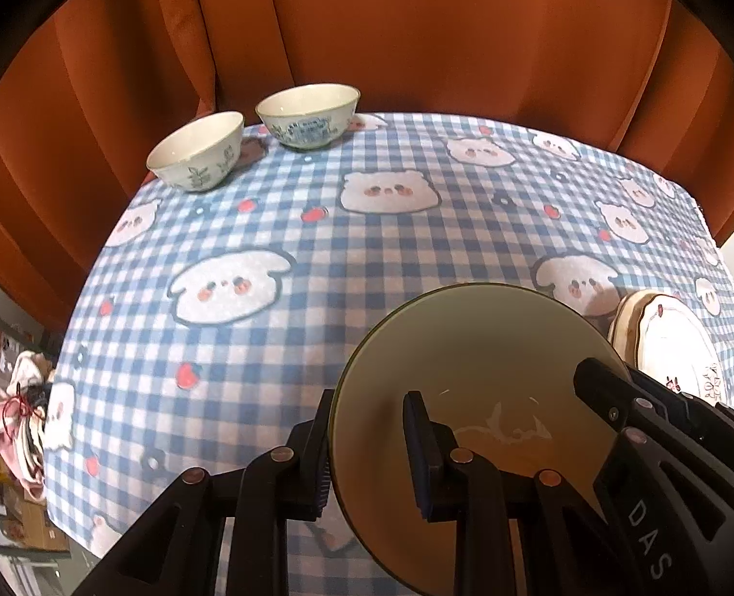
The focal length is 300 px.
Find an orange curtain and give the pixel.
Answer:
(416,45)

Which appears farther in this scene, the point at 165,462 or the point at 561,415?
the point at 165,462

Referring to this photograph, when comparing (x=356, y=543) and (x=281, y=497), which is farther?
(x=356, y=543)

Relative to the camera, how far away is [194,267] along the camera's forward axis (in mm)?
248

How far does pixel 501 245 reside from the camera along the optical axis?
25.7cm

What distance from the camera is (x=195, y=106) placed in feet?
1.28

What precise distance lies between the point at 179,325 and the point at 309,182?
0.656ft

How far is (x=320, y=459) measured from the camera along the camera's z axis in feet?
0.24

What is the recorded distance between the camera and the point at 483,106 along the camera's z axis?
39.0 centimetres

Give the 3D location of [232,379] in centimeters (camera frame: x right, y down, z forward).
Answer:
(-9.6, 5.7, 19.2)

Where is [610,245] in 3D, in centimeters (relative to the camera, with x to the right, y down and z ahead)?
(29.1, -7.1, 26.6)

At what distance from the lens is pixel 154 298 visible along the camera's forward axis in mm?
232

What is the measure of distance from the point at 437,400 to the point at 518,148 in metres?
0.41

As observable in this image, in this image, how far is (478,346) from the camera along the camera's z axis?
124 mm

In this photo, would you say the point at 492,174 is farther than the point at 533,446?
Yes

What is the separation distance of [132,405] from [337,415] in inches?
8.34

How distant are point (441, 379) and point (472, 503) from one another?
73mm

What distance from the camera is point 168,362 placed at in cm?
19.8
